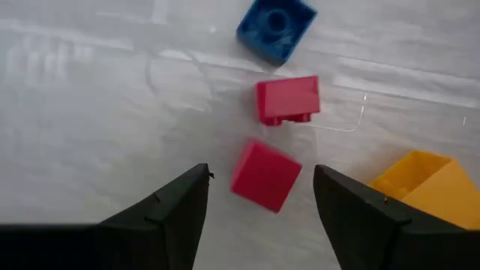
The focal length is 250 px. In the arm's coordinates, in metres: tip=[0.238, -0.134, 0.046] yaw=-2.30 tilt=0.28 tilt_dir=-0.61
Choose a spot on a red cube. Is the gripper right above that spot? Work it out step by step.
Red cube: pixel (264, 175)
Spot straight below the gripper: (260, 165)
Error right in the picture ≈ 0.003 m
Error up in the picture ≈ -0.006 m
Picture right, in the arm's axes = (cos(yaw), sin(yaw)) = (cos(-2.30), sin(-2.30)) = (-0.666, -0.746)
Picture up, in the arm's axes = (-sin(yaw), cos(yaw)) = (0.746, -0.666)
Move = error right × picture right + error up × picture up = 0.003 × (-0.666, -0.746) + (-0.006) × (0.746, -0.666) = (-0.006, 0.002) m
New position = tip + move = (0.238, -0.134) + (-0.006, 0.002) = (0.232, -0.132) m
Length of the move = √((-0.006)² + 0.002²) = 0.006 m
Lined up (within 0.02 m)? 0.006 < 0.02, so yes
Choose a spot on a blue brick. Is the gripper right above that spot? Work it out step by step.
Blue brick: pixel (277, 27)
Spot straight below the gripper: (260, 165)
Error right in the picture ≈ 0.010 m
Error up in the picture ≈ 0.076 m
Picture right, in the arm's axes = (cos(yaw), sin(yaw)) = (cos(-2.30), sin(-2.30)) = (-0.666, -0.746)
Picture up, in the arm's axes = (-sin(yaw), cos(yaw)) = (0.746, -0.666)
Move = error right × picture right + error up × picture up = 0.010 × (-0.666, -0.746) + 0.076 × (0.746, -0.666) = (0.050, -0.058) m
New position = tip + move = (0.238, -0.134) + (0.050, -0.058) = (0.288, -0.192) m
Length of the move = √(0.050² + (-0.058)²) = 0.077 m
Lined up (within 0.02 m)? 0.077 ≥ 0.02, so no
